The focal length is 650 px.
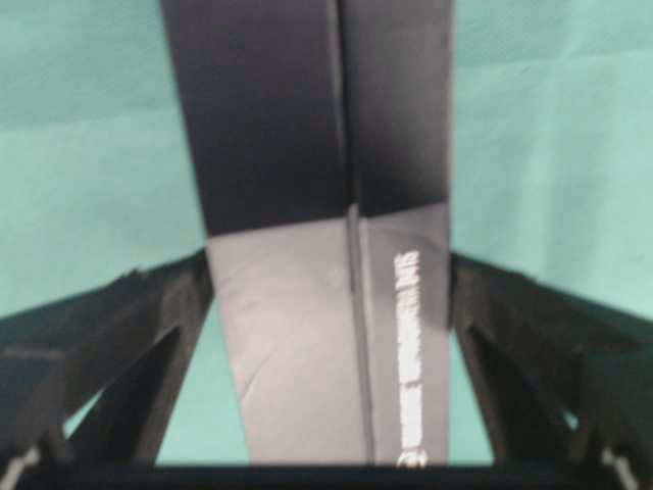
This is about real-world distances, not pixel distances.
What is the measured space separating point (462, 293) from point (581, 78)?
0.11 m

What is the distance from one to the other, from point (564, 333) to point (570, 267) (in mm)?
167

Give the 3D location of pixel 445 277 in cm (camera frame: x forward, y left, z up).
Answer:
(13.7, -2.7, -0.8)

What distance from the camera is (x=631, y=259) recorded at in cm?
25.6

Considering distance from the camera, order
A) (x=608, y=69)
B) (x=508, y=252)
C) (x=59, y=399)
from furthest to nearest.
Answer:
(x=508, y=252), (x=608, y=69), (x=59, y=399)

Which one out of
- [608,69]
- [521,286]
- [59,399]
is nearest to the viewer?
[59,399]

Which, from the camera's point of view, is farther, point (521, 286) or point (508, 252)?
point (508, 252)

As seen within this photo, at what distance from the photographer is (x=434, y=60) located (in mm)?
113

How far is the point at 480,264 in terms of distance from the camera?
0.14 m

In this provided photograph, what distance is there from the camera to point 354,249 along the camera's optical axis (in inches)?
5.14

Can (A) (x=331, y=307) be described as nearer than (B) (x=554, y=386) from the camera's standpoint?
No

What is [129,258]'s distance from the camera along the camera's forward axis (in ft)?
0.76

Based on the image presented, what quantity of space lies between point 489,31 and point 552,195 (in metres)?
0.07

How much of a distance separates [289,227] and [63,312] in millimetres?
44

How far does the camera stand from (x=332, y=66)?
0.366 ft

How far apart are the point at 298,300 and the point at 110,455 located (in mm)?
47

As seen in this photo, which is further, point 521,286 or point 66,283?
point 66,283

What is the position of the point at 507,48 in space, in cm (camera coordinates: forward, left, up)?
(20.7, -6.1, 6.1)

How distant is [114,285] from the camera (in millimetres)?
131

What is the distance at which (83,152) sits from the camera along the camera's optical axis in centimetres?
21.0

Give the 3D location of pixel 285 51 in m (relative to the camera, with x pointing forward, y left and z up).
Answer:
(0.110, 0.005, 0.032)

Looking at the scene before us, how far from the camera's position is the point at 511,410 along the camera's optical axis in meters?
0.13

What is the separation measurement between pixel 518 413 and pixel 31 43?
0.17 m
